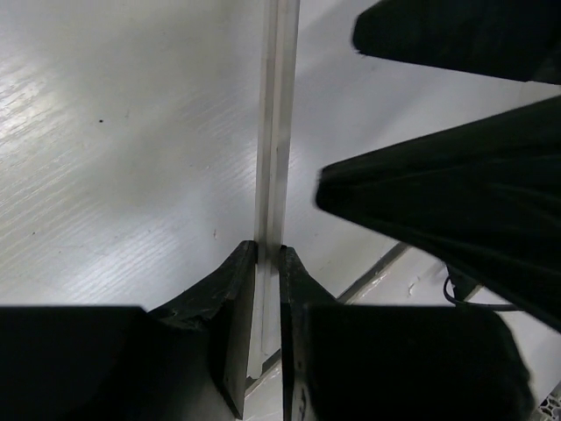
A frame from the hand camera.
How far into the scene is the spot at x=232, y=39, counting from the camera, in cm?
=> 17.7 cm
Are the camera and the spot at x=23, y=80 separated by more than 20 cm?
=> nope
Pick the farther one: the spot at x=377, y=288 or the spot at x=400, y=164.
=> the spot at x=377, y=288
